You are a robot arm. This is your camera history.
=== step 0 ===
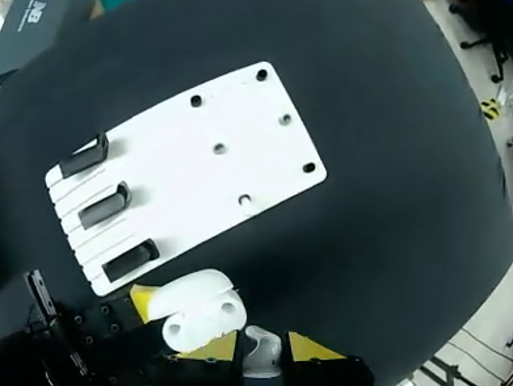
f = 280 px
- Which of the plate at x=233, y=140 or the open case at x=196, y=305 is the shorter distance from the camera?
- the open case
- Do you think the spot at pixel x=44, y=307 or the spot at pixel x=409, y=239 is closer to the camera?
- the spot at pixel x=44, y=307
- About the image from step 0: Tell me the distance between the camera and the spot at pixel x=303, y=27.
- 32.9 centimetres
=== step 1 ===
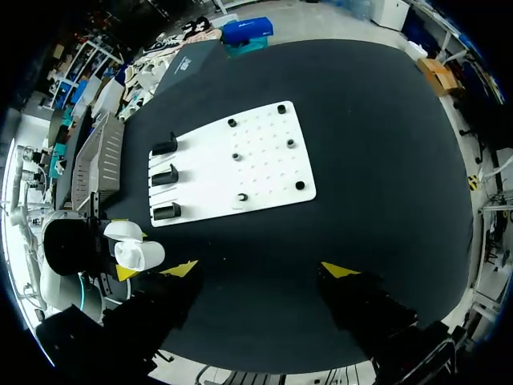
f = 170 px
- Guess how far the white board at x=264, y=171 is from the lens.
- 23.5 centimetres
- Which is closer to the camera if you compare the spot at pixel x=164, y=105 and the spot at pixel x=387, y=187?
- the spot at pixel x=387, y=187
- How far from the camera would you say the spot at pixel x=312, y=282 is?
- 21.8 centimetres
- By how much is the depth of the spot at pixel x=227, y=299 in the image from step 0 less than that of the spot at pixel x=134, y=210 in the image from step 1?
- 16.9 centimetres
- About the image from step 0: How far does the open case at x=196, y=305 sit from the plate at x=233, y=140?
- 19.7 centimetres
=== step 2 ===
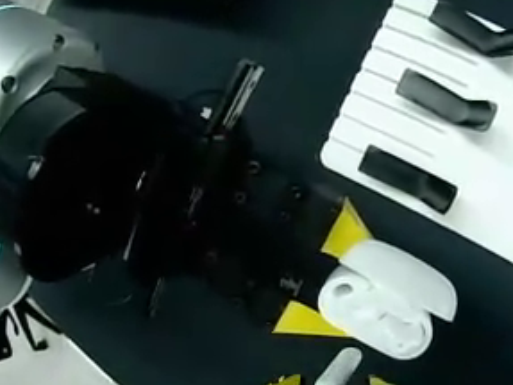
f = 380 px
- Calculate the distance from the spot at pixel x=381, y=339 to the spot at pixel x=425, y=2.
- 24.9 centimetres
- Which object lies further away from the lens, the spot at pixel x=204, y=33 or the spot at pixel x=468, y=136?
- the spot at pixel x=204, y=33
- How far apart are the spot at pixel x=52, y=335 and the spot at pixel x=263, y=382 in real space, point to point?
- 191.3 centimetres
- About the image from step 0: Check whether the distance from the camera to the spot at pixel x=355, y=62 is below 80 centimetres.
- yes
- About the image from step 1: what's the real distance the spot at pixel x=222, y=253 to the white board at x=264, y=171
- 14.0 centimetres
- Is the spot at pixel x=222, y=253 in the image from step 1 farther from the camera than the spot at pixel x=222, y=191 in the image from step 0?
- no
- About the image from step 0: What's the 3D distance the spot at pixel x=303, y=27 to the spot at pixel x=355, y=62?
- 8.4 centimetres
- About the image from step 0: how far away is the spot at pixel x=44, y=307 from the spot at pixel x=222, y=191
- 20.6 centimetres
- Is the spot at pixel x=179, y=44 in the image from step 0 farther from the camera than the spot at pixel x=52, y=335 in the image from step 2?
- no
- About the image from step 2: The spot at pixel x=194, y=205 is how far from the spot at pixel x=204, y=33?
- 24.1 centimetres
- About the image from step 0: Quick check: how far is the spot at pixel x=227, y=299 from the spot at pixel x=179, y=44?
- 30.2 centimetres
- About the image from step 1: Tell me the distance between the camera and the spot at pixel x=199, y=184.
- 25.9 centimetres
